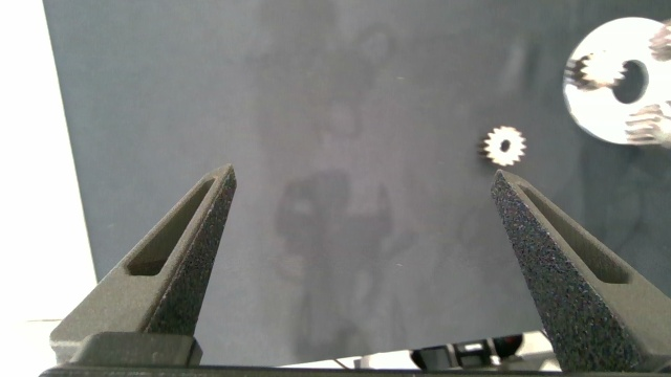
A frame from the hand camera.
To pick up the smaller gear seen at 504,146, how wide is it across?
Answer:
Maybe 4.3 cm.
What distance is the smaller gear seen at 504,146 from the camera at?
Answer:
Depth: 37.8 cm.
